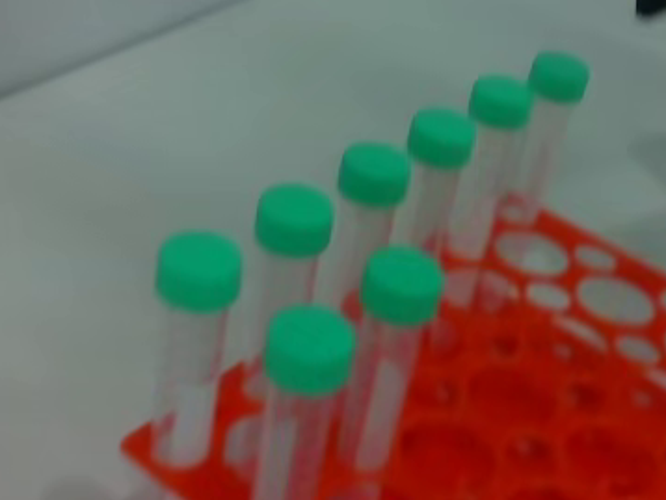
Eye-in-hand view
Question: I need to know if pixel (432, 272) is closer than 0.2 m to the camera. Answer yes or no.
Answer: No.

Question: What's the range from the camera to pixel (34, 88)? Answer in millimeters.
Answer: Approximately 549 mm.

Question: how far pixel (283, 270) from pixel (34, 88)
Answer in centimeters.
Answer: Approximately 29.1 cm.

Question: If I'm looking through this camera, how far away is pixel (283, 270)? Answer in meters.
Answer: Approximately 0.301 m.

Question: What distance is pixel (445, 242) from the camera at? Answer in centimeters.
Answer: Approximately 39.1 cm.

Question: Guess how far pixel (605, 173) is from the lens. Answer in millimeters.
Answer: Approximately 576 mm.

